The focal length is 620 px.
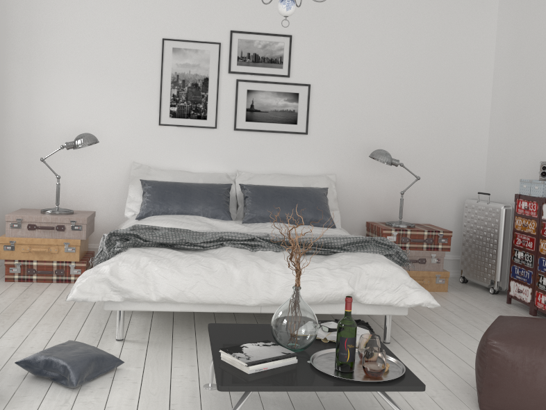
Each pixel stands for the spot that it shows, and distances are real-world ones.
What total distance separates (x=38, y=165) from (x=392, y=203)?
11.2 ft

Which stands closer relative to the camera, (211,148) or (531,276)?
(531,276)

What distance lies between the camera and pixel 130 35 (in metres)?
5.66

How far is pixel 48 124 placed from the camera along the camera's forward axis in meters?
5.63

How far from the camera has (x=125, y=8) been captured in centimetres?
562

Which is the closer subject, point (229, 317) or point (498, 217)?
point (229, 317)

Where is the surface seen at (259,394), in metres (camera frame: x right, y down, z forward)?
(-0.07, 0.93, 3.06)

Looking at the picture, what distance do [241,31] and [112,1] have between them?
1222 mm

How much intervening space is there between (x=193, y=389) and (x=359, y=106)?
3.74 meters

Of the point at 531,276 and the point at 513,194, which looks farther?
the point at 513,194

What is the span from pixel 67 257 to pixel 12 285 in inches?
18.4

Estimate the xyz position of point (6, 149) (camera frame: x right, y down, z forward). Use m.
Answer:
(-2.44, -0.51, 5.59)

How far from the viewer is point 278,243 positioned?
419 cm

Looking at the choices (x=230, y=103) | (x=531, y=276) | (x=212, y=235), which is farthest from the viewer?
(x=230, y=103)

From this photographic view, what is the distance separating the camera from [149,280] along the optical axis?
360 centimetres

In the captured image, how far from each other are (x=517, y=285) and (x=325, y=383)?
331 cm

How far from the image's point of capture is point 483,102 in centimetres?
623

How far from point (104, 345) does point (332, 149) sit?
126 inches

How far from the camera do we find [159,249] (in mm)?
3928

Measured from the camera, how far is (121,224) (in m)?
5.56

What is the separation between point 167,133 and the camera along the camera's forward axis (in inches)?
228

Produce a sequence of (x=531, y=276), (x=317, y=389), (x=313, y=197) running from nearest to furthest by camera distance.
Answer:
(x=317, y=389) → (x=531, y=276) → (x=313, y=197)

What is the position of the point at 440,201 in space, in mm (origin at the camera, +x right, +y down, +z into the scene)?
(1690, -33, 6264)
